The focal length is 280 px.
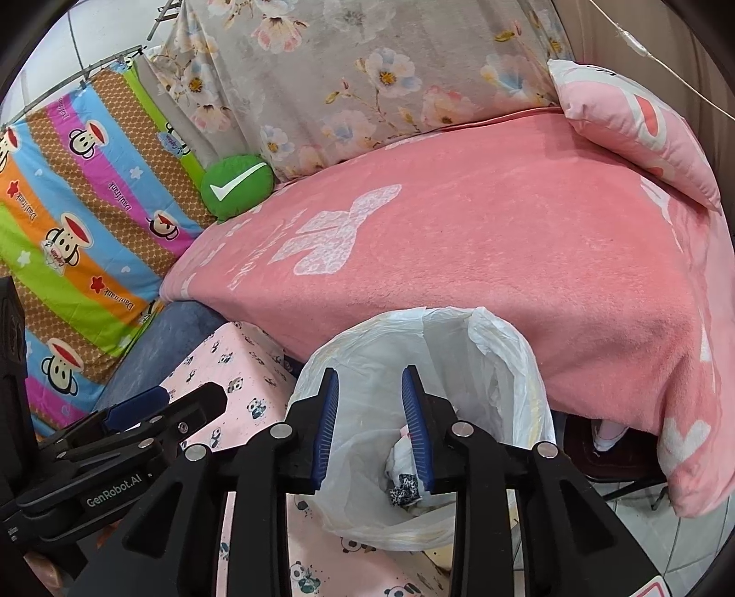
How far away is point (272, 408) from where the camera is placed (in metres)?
0.337

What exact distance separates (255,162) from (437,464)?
135.6 cm

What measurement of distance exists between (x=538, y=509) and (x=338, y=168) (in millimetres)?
999

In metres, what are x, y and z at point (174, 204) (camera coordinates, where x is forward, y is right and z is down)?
(0.965, -0.847, -0.456)

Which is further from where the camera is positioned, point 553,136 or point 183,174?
point 183,174

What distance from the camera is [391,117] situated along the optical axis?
75.3cm

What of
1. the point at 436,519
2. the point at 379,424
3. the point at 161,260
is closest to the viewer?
the point at 436,519

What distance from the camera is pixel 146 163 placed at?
803 mm

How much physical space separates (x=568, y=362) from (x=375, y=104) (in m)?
0.869

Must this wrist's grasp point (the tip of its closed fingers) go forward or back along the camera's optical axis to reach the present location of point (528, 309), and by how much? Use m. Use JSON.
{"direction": "forward", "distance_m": 0.112}

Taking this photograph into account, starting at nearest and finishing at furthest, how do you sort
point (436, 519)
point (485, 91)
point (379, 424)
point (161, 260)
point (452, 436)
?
point (452, 436) < point (436, 519) < point (379, 424) < point (485, 91) < point (161, 260)

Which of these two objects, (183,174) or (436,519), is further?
(183,174)

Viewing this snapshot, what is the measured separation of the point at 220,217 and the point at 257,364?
100.5 cm

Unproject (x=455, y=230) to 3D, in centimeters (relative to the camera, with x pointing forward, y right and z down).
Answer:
(35.6, 11.3, -10.4)

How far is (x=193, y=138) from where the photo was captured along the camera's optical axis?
95.1cm

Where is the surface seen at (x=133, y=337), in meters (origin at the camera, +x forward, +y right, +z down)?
(0.858, -0.952, 0.113)

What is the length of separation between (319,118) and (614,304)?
1.010 m

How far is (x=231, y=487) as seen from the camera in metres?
0.065

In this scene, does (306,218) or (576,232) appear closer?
(576,232)

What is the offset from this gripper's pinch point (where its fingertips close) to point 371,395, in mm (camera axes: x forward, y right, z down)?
(250, 2, 81)

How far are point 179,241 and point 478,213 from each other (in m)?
1.184

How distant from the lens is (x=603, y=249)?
0.221 m

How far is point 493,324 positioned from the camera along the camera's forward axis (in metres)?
0.247

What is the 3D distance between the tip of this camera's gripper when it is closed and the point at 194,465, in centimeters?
8.5

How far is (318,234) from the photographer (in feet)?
1.741

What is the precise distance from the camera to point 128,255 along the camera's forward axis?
80.4cm

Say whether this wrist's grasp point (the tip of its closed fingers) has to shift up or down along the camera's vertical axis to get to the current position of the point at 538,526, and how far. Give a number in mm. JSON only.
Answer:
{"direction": "down", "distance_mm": 20}
